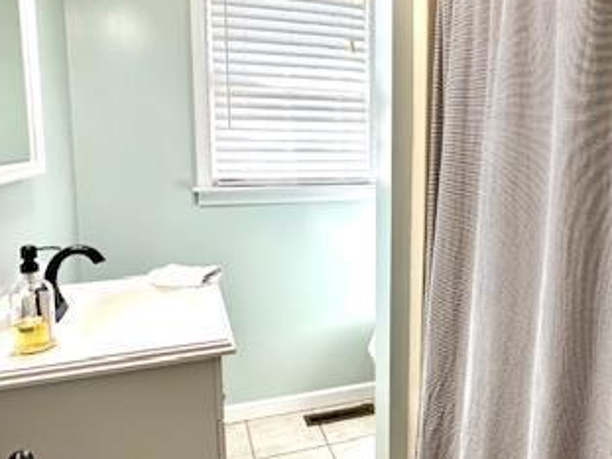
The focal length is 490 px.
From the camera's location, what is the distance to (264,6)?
6.86 ft

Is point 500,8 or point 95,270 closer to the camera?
point 500,8

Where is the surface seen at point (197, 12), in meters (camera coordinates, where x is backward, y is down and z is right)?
(-2.04, -0.89, -0.42)

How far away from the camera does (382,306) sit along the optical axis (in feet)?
5.33

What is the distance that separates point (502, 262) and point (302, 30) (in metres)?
1.54

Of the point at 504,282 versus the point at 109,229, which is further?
the point at 109,229

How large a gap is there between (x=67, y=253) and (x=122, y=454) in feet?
1.73

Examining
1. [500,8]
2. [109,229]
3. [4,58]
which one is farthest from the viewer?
[109,229]

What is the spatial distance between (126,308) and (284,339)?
1072 millimetres

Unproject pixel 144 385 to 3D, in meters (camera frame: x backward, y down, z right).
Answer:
(-1.09, 0.31, -0.32)

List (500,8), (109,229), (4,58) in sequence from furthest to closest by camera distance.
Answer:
(109,229) > (4,58) > (500,8)

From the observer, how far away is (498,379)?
3.43 feet

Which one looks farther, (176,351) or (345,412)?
(345,412)

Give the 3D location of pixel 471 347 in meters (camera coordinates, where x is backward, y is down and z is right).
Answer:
(-1.13, 0.28, 0.40)

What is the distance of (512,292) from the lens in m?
1.00

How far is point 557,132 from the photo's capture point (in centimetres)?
80

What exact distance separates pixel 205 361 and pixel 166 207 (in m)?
1.19

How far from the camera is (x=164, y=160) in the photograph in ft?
7.01

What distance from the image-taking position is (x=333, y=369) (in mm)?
2473

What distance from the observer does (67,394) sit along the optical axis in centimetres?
107

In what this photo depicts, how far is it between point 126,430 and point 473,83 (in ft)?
3.53

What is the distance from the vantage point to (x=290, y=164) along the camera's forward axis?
2.24 meters

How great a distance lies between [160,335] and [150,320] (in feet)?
0.49
